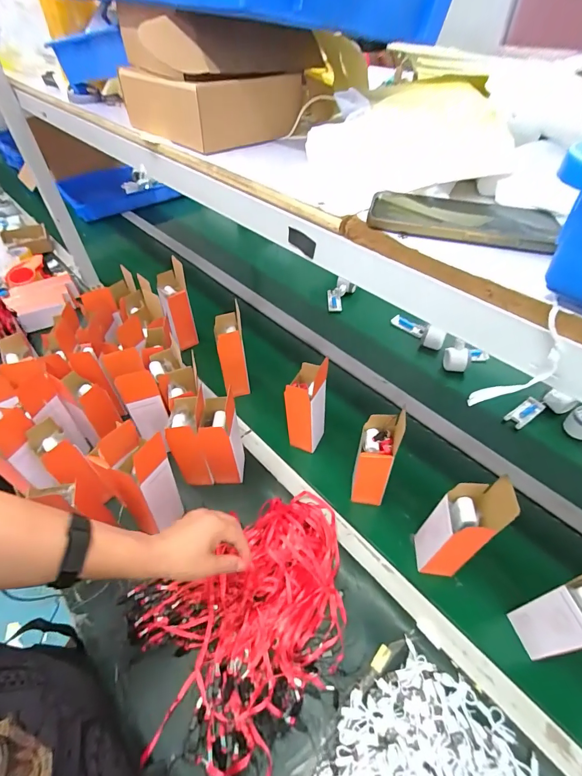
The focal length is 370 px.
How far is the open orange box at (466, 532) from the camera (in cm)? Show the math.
Edges: (416, 566), (509, 481)
Actual size: about 19.6 cm
Size in pixels = sqrt((509 - 416)^2 + (566 - 481)^2) = 126 px
Distance = focal length * actual size / size in pixels = 370 * 19.6 / 126 = 57.6 cm
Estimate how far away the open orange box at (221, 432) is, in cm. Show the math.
Edges: (212, 397), (229, 484)
Actual size: about 17.0 cm
Size in pixels = sqrt((229 - 212)^2 + (484 - 397)^2) = 89 px
Distance = focal length * actual size / size in pixels = 370 * 17.0 / 89 = 70.7 cm
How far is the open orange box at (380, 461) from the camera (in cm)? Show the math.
Edges: (388, 414), (362, 504)
Actual size: about 17.3 cm
Size in pixels = sqrt((388 - 362)^2 + (504 - 414)^2) = 94 px
Distance = focal length * actual size / size in pixels = 370 * 17.3 / 94 = 68.1 cm
